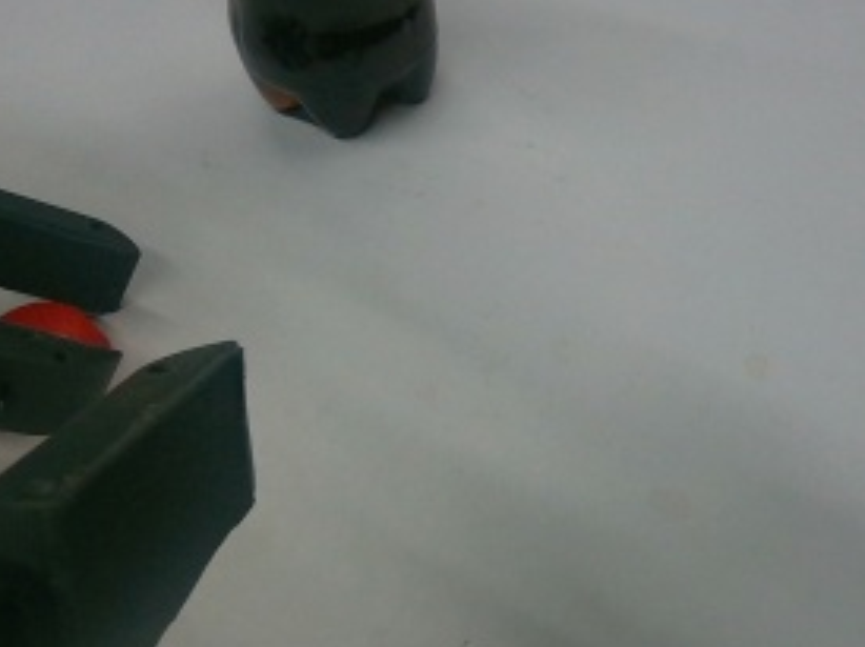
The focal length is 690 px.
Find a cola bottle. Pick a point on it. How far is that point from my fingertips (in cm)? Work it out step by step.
Where the fingertips would meet: pixel (555, 364), depth ≈ 11.2 cm
Cola bottle: pixel (333, 14), depth ≈ 18.2 cm
Ahead = object depth − fingertip depth = 18.2 − 11.2 = 7.0 cm
Right of the fingertips ≈ -5.3 cm
Down from the fingertips ≈ -8.9 cm
Distance = √(ahead² + right² + down²) = √(7.0² + (-5.3)² + (-8.9)²) = 12.5 cm
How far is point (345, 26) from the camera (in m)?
0.186
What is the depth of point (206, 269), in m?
0.189
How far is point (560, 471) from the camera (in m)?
0.152
